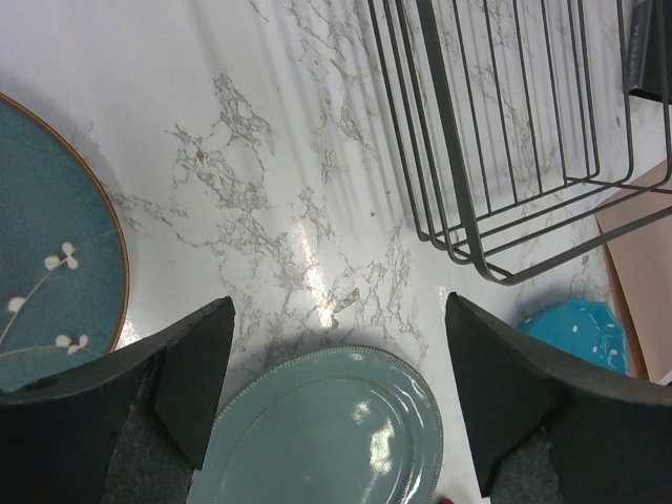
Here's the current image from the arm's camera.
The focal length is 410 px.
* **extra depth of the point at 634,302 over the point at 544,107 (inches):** 2.8
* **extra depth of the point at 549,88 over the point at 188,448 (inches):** 11.2
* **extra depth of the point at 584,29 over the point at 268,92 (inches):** 4.4
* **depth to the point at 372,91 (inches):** 12.4
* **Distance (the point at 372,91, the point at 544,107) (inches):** 7.3
